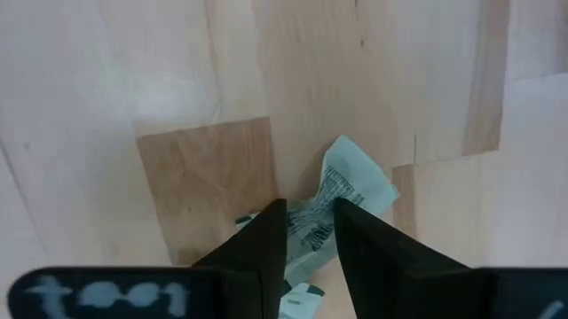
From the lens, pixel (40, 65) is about 87 mm away.
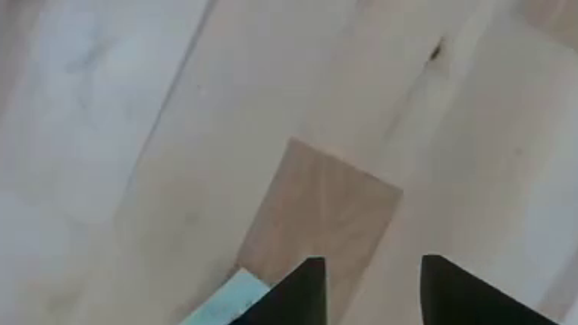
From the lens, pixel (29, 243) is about 172 mm away.
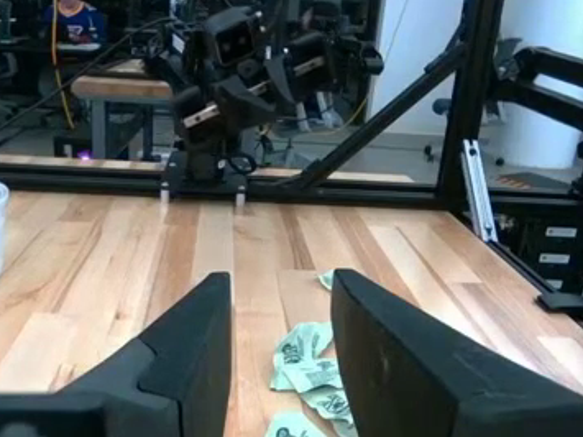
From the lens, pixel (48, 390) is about 354 mm away.
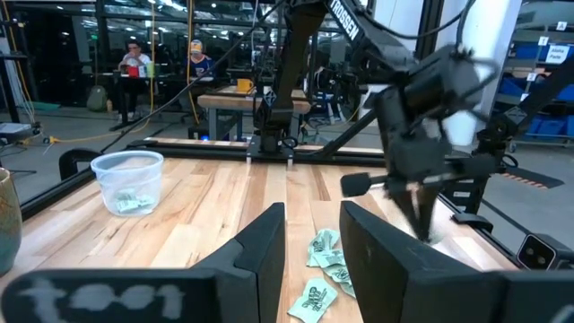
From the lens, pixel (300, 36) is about 585 mm away.
